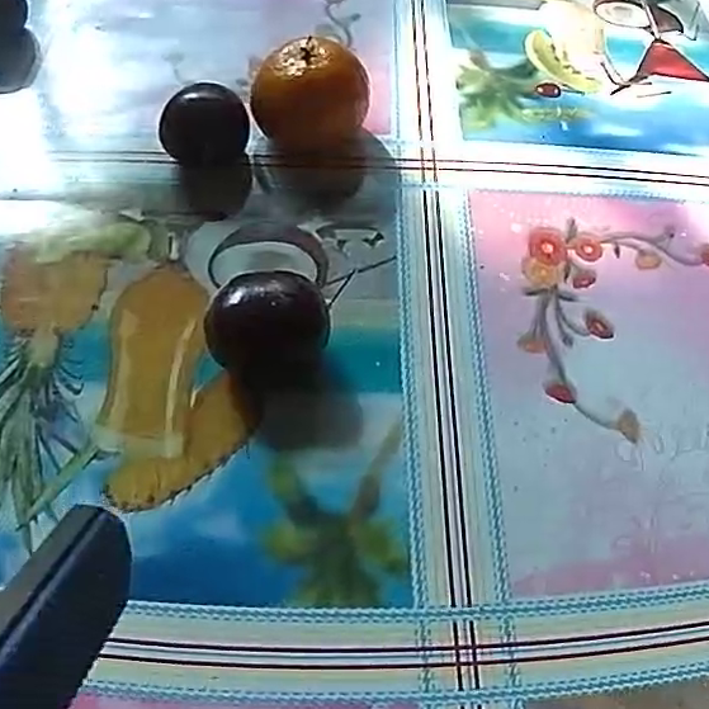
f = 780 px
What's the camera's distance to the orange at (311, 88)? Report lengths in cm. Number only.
22.4

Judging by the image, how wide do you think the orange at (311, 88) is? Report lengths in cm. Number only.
3.7

